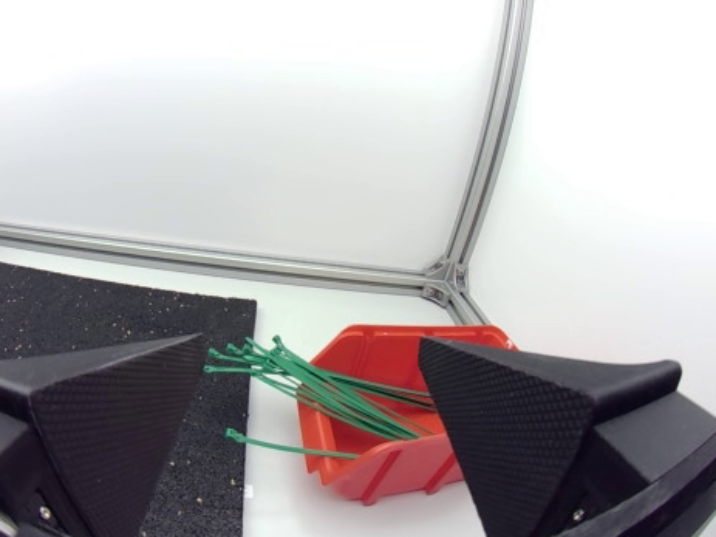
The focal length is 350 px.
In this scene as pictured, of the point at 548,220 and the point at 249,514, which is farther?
the point at 548,220

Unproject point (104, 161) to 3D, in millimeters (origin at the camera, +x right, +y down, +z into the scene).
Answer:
(-449, -190, 488)

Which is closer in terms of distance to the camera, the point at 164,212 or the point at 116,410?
the point at 116,410

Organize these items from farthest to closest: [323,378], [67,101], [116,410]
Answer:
[67,101] > [323,378] > [116,410]

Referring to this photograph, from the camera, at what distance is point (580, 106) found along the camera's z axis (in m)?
0.389

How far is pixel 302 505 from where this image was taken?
27.8 centimetres

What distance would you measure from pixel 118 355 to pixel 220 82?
1.814ft

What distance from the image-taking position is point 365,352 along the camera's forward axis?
0.362 metres

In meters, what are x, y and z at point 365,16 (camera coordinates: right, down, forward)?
(0.025, -0.410, 0.469)

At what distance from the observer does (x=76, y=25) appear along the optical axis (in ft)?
1.144

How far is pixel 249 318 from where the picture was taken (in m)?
0.490

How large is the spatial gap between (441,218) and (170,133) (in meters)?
0.523

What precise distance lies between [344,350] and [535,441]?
0.309 metres

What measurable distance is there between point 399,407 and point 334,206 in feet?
1.204

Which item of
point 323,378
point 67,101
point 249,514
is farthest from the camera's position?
point 67,101

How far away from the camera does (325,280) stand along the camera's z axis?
2.114ft

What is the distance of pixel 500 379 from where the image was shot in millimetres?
67

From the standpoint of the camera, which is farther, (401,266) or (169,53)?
(401,266)

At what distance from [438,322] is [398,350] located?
0.277m

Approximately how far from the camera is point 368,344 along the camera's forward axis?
0.359 metres

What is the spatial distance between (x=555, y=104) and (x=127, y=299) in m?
0.720

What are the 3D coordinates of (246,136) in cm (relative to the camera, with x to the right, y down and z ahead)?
(-18.1, -21.8, 53.3)

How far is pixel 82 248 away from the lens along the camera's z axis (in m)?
0.515
